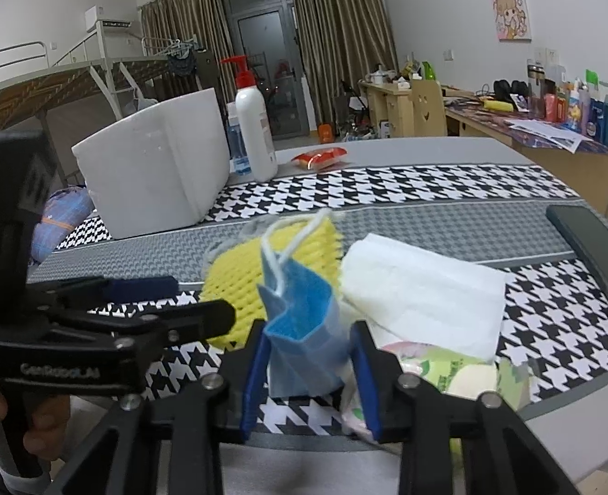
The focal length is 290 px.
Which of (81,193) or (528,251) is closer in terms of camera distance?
(528,251)

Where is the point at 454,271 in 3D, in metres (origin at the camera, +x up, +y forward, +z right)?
(-0.016, 0.176, 0.103)

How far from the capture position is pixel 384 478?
3.76 inches

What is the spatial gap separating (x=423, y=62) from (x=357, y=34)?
1.414 meters

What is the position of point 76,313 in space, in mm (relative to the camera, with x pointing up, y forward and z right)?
(-29, 97, -106)

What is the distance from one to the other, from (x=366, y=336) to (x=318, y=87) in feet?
12.650

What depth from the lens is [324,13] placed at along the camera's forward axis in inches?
107.47

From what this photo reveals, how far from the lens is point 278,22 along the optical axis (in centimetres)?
297.4

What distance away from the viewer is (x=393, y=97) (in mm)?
1628

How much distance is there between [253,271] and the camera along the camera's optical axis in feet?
0.563

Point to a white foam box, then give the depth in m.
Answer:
(152, 171), 0.299 m

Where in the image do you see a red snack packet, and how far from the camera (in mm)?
(321, 157), 408 mm

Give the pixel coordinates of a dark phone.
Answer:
(600,259)

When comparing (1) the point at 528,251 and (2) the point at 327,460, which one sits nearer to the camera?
(2) the point at 327,460

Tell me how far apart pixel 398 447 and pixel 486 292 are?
0.114 metres

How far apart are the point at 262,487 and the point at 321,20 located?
4.073 metres

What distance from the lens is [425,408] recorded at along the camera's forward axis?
0.208 ft

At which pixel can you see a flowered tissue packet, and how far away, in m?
(462, 375), 0.104 m

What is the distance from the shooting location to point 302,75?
3386 mm

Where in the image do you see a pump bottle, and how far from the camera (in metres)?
(256, 125), 0.377 metres

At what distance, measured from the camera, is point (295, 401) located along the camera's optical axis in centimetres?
14.1

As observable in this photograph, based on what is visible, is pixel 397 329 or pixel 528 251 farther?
pixel 528 251

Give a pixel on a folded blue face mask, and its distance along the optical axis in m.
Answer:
(304, 324), 0.110 m
